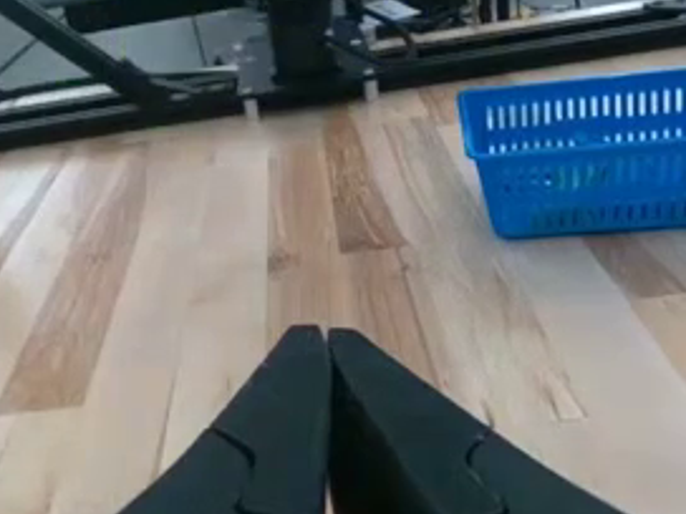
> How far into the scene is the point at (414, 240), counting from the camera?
0.488 m
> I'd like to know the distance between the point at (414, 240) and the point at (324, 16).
0.307 m
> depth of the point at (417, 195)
0.543 m
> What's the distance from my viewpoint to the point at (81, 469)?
0.342 m
